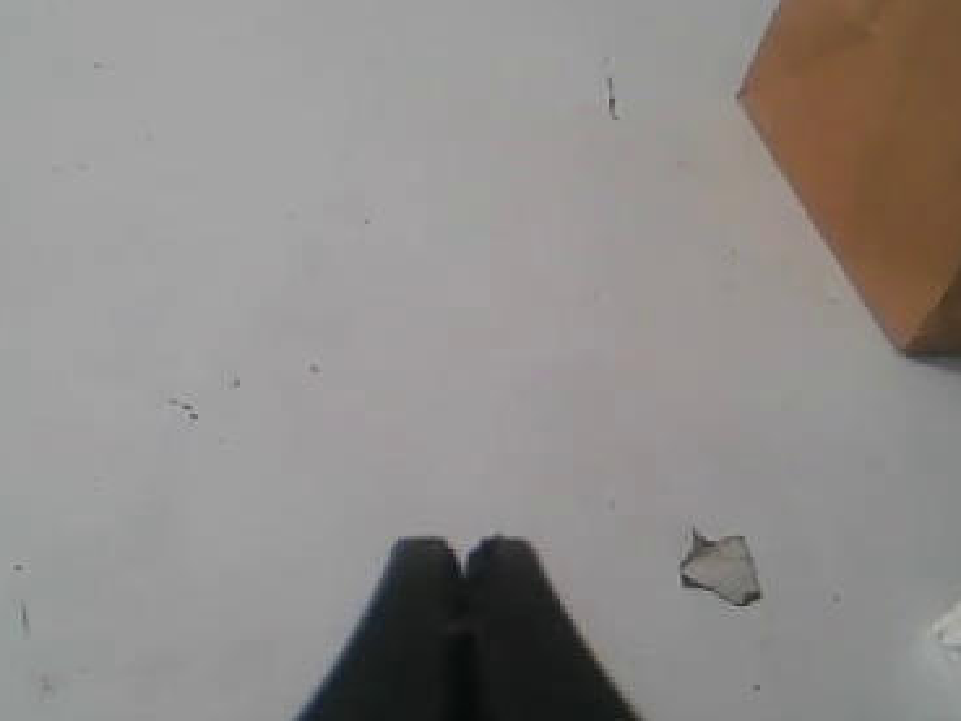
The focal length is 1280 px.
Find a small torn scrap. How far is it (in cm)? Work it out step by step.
Position in the image: (717, 563)
Edges: (681, 562), (755, 574)
Size in pixels = √((755 - 681)² + (574 - 562)²) = 75 px
Real size ≈ 1.9 cm
Distance from the camera = focal length × real size / size in pixels = 1280 × 1.9 / 75 = 32.4 cm
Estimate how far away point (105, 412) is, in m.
0.312
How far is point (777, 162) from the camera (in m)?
0.465
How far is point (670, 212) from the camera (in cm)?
43.2
